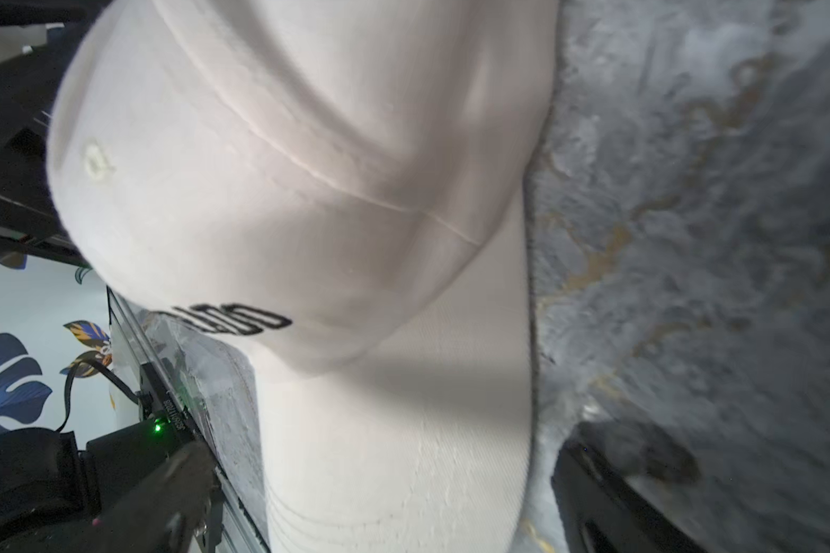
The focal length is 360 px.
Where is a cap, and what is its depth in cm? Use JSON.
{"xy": [300, 110], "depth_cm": 5.9}
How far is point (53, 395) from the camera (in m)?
0.523
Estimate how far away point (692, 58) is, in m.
0.072
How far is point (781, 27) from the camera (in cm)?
6.4
